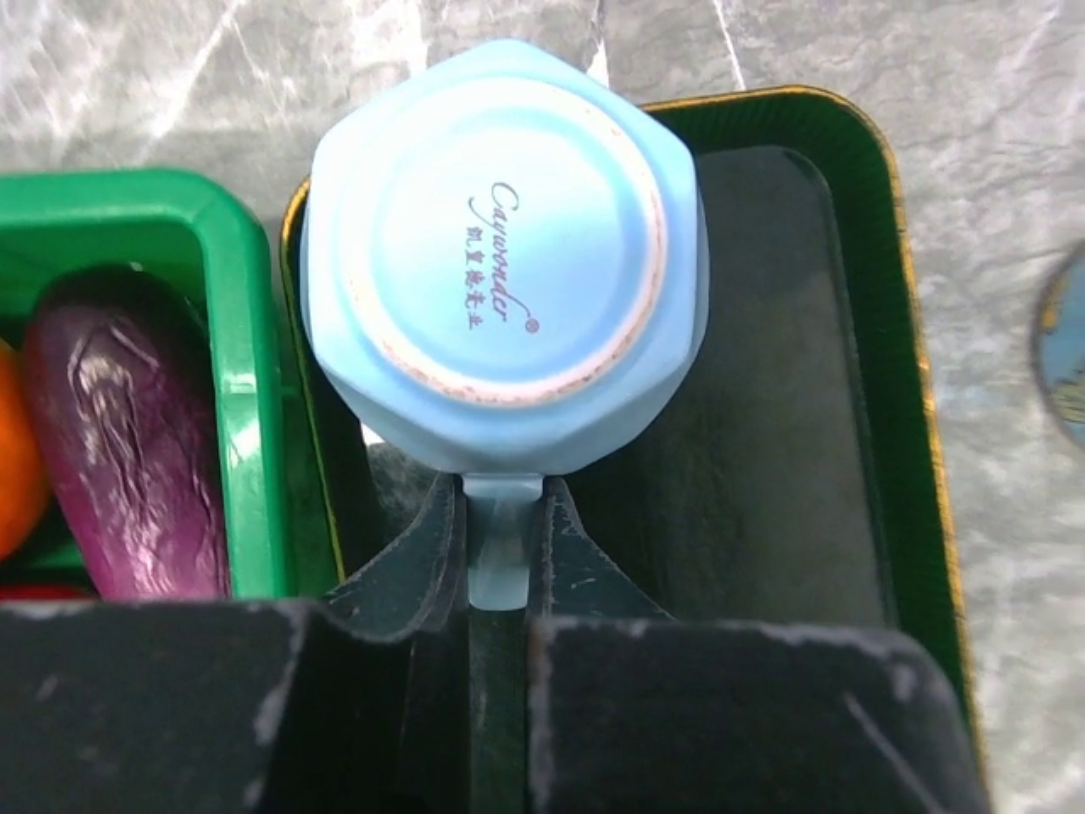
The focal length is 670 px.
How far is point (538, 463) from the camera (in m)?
0.114
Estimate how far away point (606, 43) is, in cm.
21.3
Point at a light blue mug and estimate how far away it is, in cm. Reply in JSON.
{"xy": [506, 245], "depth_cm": 10.4}
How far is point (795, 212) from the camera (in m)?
0.217
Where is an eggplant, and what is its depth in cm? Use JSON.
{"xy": [114, 346], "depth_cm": 15.8}
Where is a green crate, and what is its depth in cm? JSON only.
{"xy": [172, 221], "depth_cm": 14.4}
